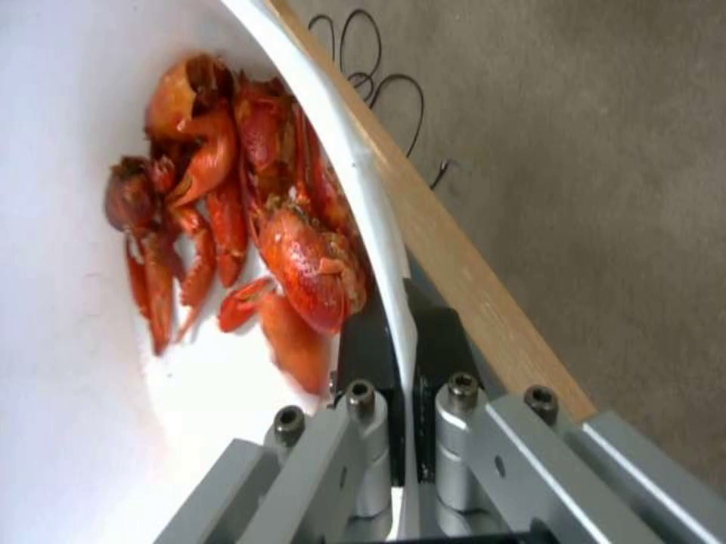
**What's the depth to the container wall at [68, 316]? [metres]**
0.200

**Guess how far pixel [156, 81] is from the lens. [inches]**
6.9

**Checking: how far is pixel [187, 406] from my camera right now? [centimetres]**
21.7

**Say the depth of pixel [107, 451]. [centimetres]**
20.4

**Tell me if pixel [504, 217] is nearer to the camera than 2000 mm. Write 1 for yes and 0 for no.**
1

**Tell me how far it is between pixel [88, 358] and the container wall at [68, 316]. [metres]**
0.020

